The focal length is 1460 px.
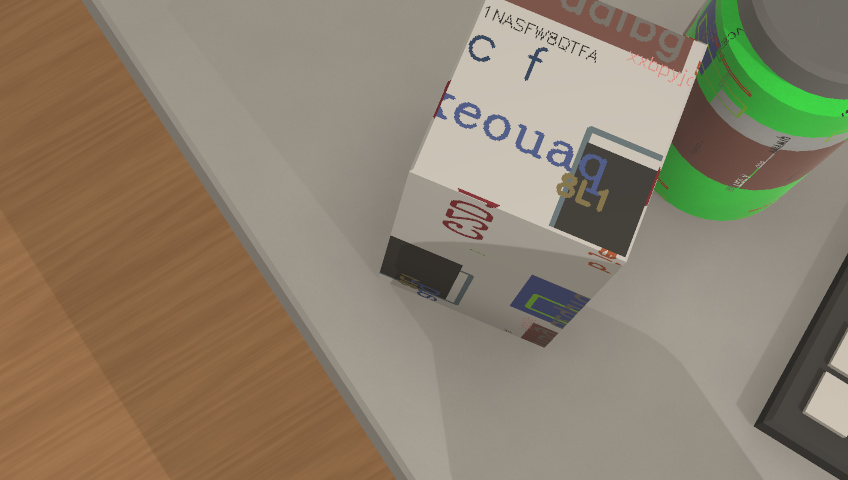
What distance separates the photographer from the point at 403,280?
1.611ft

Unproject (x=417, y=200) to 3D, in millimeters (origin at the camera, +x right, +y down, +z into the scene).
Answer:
(-2, -11, 405)

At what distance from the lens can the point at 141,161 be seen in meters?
1.317

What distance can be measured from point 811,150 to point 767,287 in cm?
8.8

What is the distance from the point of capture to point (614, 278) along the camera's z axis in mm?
511

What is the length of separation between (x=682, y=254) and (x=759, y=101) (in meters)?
0.109

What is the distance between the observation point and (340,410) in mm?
1277

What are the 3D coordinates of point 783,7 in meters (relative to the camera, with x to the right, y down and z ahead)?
(0.097, -0.063, 0.394)

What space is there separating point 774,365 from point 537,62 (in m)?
0.172

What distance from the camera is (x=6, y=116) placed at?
131.6cm

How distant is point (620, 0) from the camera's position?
539mm

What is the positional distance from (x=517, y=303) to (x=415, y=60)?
0.110 m

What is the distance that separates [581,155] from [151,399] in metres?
0.931

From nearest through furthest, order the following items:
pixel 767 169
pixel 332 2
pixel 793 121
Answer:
pixel 793 121
pixel 767 169
pixel 332 2

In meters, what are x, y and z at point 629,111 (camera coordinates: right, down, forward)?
(0.055, -0.035, 0.394)

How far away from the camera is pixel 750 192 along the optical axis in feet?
1.577

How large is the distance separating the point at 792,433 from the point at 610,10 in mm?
171

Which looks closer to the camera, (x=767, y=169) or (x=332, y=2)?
(x=767, y=169)

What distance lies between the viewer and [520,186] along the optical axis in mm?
386

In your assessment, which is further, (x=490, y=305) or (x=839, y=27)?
(x=490, y=305)

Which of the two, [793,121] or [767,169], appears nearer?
[793,121]

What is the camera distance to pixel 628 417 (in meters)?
0.499

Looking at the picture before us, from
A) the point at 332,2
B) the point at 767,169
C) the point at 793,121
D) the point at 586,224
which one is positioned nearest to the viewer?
the point at 586,224
